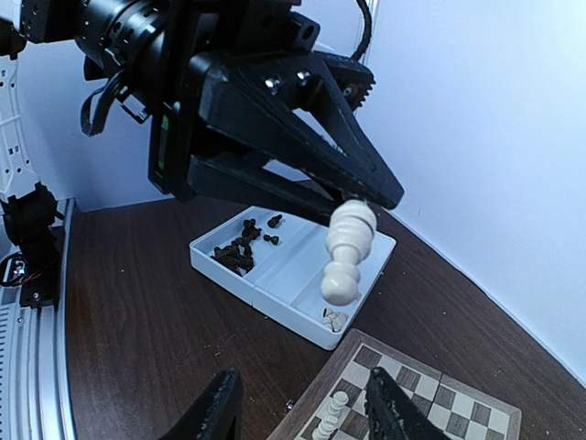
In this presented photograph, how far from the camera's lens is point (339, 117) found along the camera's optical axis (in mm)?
124

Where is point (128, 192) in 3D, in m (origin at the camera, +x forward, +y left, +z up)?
(0.651, 0.393, 0.057)

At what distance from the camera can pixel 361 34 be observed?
73.7 cm

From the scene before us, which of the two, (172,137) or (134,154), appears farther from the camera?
(134,154)

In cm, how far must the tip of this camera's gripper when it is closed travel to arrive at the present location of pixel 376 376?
2.5

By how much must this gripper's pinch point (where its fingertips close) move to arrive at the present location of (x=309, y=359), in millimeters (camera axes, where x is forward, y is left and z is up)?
(288, -14, -132)

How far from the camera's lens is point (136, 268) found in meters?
0.46

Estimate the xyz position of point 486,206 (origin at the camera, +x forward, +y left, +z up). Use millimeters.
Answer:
(552, -385, 22)

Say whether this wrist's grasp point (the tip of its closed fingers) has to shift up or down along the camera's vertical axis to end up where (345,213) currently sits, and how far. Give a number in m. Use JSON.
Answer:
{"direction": "up", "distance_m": 0.056}

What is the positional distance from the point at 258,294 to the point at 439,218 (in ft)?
1.50

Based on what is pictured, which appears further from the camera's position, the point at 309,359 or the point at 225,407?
the point at 309,359

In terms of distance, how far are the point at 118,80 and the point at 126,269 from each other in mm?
416

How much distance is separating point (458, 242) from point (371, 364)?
0.39 meters

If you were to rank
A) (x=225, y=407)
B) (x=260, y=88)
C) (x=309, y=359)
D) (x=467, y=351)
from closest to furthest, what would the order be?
(x=225, y=407)
(x=260, y=88)
(x=309, y=359)
(x=467, y=351)

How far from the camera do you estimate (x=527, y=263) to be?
0.48 meters

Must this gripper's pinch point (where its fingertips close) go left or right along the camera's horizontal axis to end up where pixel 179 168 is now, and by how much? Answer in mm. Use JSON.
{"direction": "left", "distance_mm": 52}

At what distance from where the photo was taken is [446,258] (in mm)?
626

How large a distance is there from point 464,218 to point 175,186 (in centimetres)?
62.6

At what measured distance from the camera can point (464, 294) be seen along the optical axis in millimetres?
530

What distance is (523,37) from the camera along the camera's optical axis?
40.6cm

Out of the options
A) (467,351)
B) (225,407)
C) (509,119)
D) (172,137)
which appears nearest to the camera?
(225,407)

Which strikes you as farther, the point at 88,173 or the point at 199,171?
the point at 88,173

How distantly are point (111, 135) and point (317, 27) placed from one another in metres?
0.60

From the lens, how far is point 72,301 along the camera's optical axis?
0.37m

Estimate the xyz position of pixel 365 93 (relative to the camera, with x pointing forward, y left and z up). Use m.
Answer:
(0.198, -0.047, 0.084)

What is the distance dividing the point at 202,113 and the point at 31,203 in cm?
41.4

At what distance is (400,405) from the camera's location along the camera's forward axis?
2.60 inches
